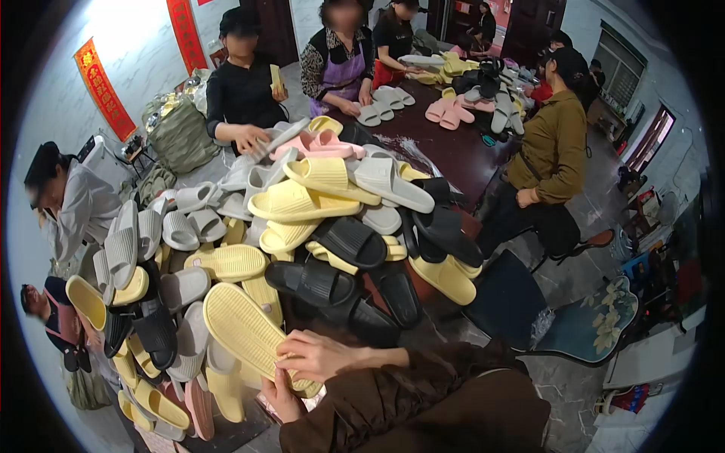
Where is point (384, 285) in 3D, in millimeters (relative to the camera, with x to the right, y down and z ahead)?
(64, 175, 663)

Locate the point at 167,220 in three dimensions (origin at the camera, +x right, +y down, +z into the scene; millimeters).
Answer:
(-531, -15, 467)

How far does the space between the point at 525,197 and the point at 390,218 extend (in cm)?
61.9

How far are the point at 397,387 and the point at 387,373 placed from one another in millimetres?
34

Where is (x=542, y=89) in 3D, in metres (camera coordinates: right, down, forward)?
(1.487, -1.120, 1.216)

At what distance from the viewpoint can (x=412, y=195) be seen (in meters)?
0.624

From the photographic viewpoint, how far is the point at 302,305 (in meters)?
0.648

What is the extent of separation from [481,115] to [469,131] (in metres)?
0.141

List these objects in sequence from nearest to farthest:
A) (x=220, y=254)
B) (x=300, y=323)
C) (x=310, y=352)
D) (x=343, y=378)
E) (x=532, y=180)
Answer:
(x=343, y=378)
(x=310, y=352)
(x=220, y=254)
(x=300, y=323)
(x=532, y=180)

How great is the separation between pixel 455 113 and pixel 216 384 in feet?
5.474

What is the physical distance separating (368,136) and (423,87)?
1.135 meters

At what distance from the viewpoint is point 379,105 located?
48.96 inches

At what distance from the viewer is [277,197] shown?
46.9 cm

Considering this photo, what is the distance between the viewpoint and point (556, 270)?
4.823 ft

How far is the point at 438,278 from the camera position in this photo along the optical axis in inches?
25.34

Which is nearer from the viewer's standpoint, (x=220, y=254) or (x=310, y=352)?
(x=310, y=352)

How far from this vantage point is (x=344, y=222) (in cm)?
53.8

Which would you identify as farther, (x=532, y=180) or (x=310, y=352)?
(x=532, y=180)

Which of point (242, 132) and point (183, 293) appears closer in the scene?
point (183, 293)

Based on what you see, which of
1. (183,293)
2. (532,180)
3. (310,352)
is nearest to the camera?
(310,352)

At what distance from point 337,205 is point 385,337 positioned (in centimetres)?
39.1

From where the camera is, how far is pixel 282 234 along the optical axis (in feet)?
1.777

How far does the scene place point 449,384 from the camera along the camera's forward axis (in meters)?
0.209
